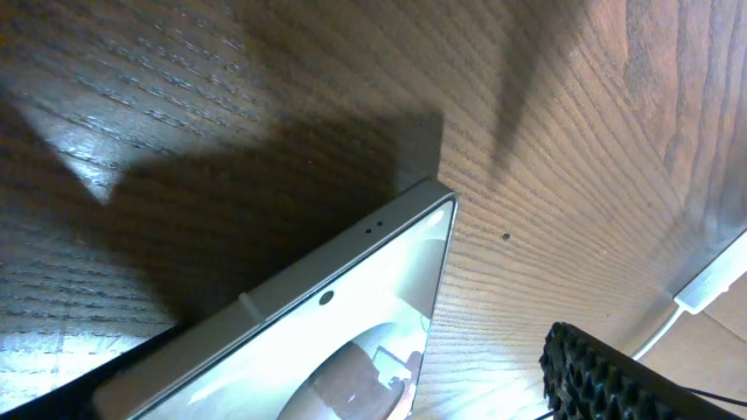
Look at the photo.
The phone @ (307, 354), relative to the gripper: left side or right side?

Left

